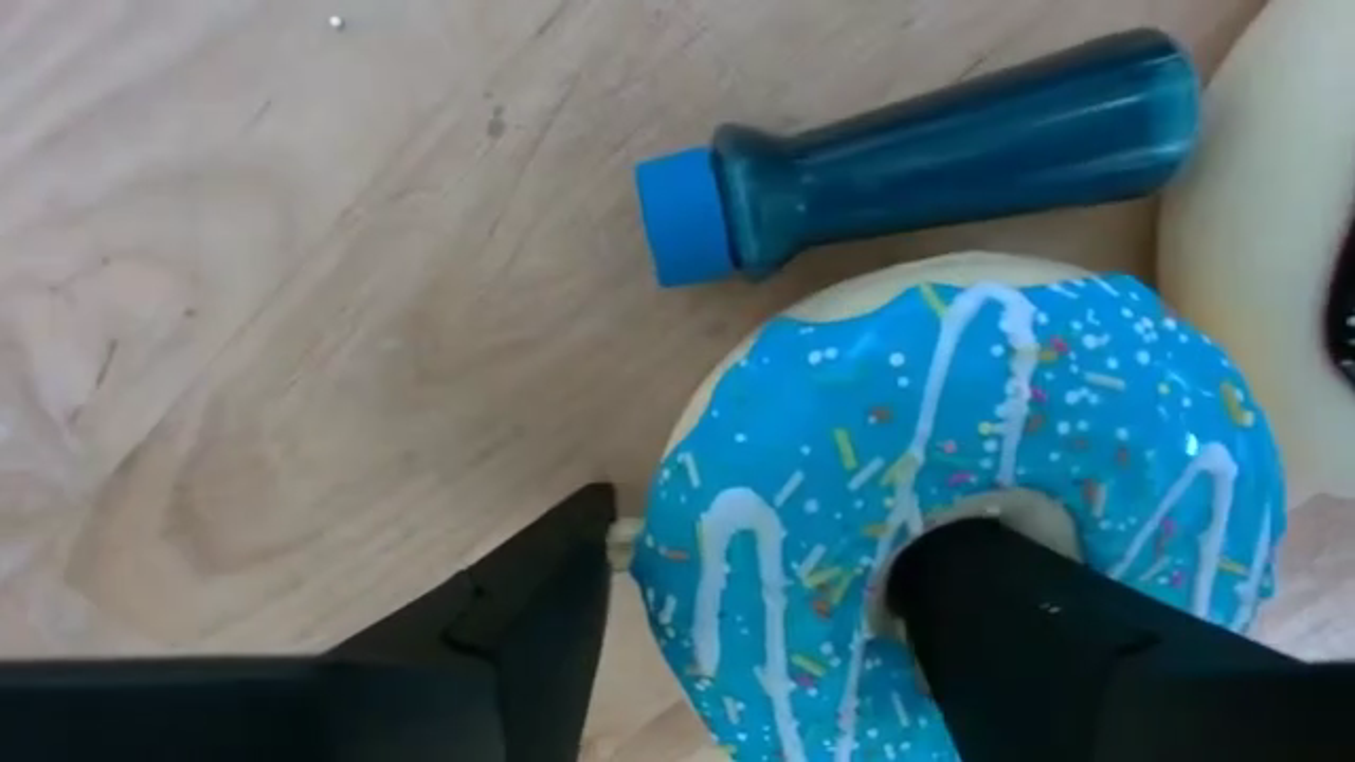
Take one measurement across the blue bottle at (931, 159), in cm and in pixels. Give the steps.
Real size ≈ 6.7 cm
Edges: (645, 226), (1196, 99)
Size in pixels = √((1196 - 645)² + (226 - 99)²) = 565 px
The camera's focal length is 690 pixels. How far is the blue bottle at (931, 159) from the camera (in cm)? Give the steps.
Depth = focal length · real size / size in pixels = 690 · 6.7 / 565 = 8.2 cm
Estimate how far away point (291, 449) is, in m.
0.107
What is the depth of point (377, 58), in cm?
8.9
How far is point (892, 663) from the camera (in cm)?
9.0
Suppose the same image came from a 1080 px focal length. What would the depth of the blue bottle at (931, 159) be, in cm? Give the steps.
Depth = focal length · real size / size in pixels = 1080 · 6.7 / 565 = 12.8 cm
